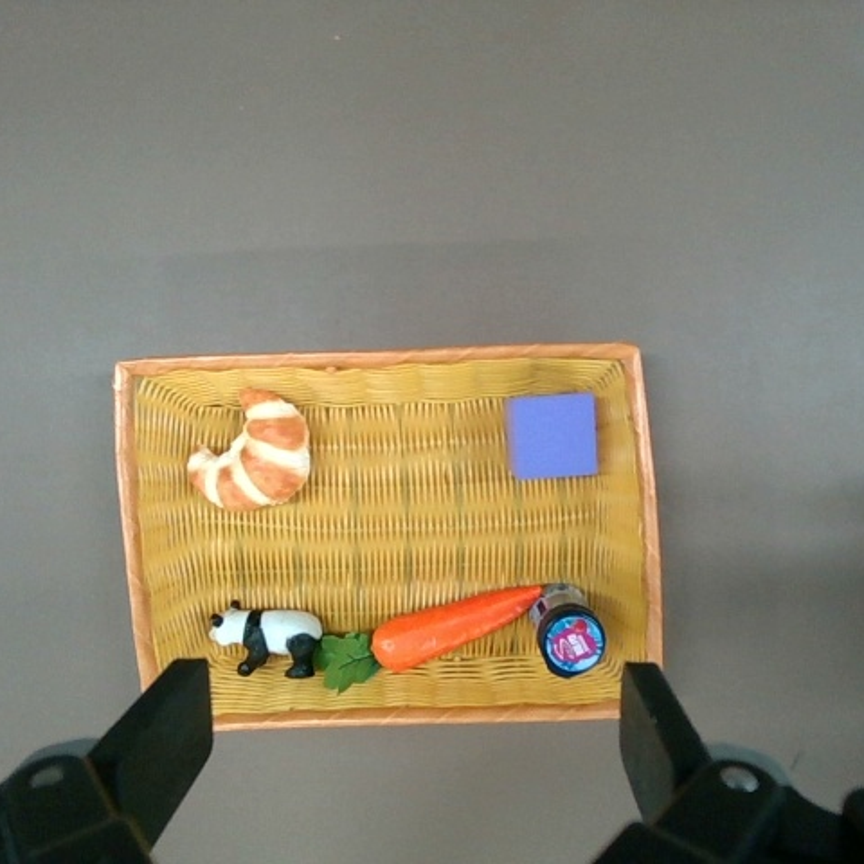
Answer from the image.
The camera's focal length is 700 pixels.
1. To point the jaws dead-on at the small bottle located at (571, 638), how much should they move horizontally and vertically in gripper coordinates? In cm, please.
The sideways and vertical offset from the gripper's axis to the small bottle located at (571, 638) is 8.9cm to the right and 10.7cm down.
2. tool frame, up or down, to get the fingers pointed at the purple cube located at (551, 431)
In gripper coordinates, pointing straight at the purple cube located at (551, 431) requires the gripper to move up.
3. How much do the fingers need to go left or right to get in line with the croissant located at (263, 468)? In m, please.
For the croissant located at (263, 468): 0.138m to the left.
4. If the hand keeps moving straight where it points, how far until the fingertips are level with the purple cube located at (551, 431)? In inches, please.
Looks like 14.0in.
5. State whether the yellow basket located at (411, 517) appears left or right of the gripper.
Pretty sure it's left.
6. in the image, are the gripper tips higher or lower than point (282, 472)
In the image, the gripper tips appear lower than point (282, 472).
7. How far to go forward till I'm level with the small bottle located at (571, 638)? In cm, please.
It's 32.2cm.
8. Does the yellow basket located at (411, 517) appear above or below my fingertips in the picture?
In the picture, the yellow basket located at (411, 517) is above the fingertips.
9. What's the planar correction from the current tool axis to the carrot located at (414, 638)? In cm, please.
To center the carrot located at (414, 638) on the tool axis, the gripper moves 2.5cm to the left and 12.7cm down.
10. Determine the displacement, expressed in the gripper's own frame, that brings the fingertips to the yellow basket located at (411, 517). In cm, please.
Measured from the fingertips in the gripper's frame, the yellow basket located at (411, 517) lies 3.0cm to the left, 3.8cm down and 41.2cm forward.
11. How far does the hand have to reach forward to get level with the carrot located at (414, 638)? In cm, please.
37.6cm forward.
